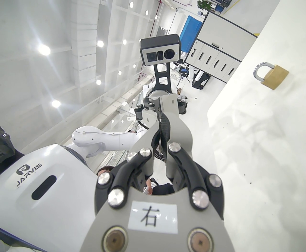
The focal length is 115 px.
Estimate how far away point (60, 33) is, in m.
2.865
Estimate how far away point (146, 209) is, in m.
0.056
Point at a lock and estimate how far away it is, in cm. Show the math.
Pixel: (273, 76)
Opposite edges: (263, 84), (274, 65)
Size in pixels = √((274 - 263)² + (84 - 65)²) = 22 px
True size ≈ 4.2 cm
Distance from the camera = focal length · true size / size in pixels = 115 · 4.2 / 22 = 22.0 cm
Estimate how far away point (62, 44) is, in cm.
305.9
